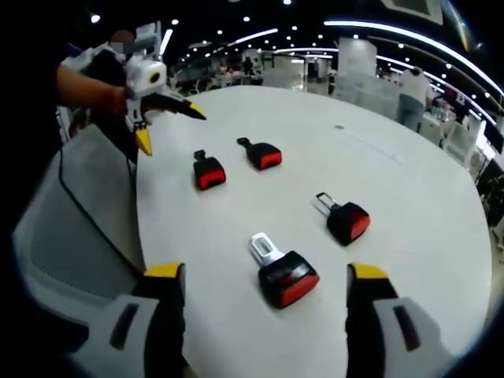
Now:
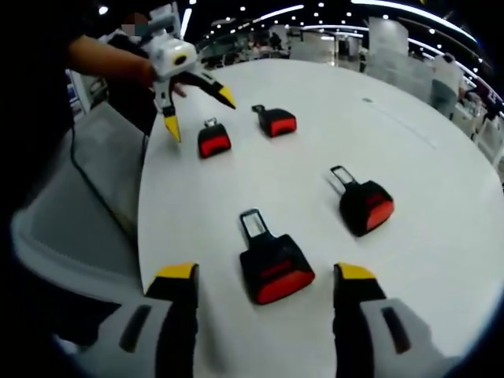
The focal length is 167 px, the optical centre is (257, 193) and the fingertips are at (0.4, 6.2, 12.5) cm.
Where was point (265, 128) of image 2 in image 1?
[254, 162]
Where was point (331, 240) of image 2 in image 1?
[325, 251]
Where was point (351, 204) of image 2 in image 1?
[336, 221]
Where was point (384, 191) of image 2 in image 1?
[361, 209]
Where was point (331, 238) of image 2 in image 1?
[324, 250]
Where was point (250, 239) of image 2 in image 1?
[262, 258]
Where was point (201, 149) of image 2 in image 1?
[199, 182]
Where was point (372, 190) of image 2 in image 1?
[351, 209]
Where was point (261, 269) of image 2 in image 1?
[279, 279]
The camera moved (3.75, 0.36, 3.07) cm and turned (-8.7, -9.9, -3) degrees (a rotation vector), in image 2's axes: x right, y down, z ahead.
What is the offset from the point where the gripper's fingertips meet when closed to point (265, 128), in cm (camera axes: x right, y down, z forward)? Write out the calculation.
In image 1: (254, 162)
Lens distortion: small
With the camera's turn undone = (254, 162) rotated by (8.7, 9.9, 3) degrees = (286, 135)
Parallax in x = 286 - 265 = 21 px
Pixels from centre = 286 - 257 = 29 px
Depth = (focal length * move right - pixels from centre * move ahead) / parallax = (167 * 3.75 - 29 * 3.07) / 21 = (626.25 - 89.03) / 21 = 537.22 / 21 = 25.6 cm
Right of the camera ~ 1.3 cm
Down from the camera ~ -10.5 cm
From the fingertips = (right, down, depth) - fingertips = (1.3, -10.5, 25.6) - (0.4, 6.2, 12.5) = (0.9, -16.7, 13.1) cm
Between the fingers? no
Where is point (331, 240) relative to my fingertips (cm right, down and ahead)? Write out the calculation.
In image 1: (325, 251)
Lens distortion: small
With the camera's turn undone = (325, 251) rotated by (8.7, 9.9, 3) degrees = (355, 232)
Parallax in x = 355 - 331 = 24 px
Pixels from centre = 355 - 257 = 98 px
Depth = (focal length * move right - pixels from centre * move ahead) / parallax = (167 * 3.75 - 98 * 3.07) / 24 = (626.25 - 300.86) / 24 = 325.39 / 24 = 13.6 cm
Right of the camera ~ 6.7 cm
Down from the camera ~ 4.2 cm
From the fingertips = (right, down, depth) - fingertips = (6.7, 4.2, 13.6) - (0.4, 6.2, 12.5) = (6.3, -2.0, 1.1) cm
Between the fingers? no
